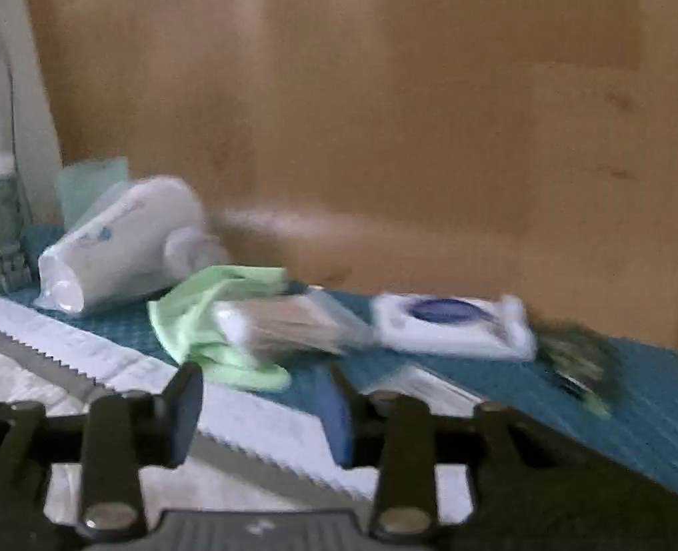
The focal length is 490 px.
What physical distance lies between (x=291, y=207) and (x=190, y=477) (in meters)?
0.293

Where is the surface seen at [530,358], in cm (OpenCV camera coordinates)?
(12.4, 5.3, 29.5)

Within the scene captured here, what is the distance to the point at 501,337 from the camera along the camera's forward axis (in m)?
0.305

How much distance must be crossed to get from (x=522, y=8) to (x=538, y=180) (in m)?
0.129

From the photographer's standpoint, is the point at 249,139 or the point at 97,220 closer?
the point at 97,220

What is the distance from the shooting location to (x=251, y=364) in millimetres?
289

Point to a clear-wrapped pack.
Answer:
[287, 329]

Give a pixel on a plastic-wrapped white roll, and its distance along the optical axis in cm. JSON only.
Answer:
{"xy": [114, 248], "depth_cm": 35.5}

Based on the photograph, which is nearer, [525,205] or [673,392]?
[673,392]

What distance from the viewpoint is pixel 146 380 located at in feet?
0.907

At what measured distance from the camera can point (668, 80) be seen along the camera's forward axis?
272 mm

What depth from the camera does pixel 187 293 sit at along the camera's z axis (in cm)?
35.6

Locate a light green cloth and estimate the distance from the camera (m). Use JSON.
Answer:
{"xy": [201, 323], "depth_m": 0.310}

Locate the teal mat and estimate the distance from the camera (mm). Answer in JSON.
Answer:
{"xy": [667, 416], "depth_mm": 232}

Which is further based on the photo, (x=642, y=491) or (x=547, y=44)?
(x=547, y=44)

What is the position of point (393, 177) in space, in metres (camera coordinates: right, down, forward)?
(0.046, -0.080, 0.398)

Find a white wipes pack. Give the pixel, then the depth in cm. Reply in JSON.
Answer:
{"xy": [454, 326], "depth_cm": 31.5}

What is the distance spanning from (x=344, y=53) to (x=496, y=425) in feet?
1.146

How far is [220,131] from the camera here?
45.2 cm

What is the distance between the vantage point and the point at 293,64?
1.281ft

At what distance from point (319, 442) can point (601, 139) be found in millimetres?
284

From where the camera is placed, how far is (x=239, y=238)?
486mm
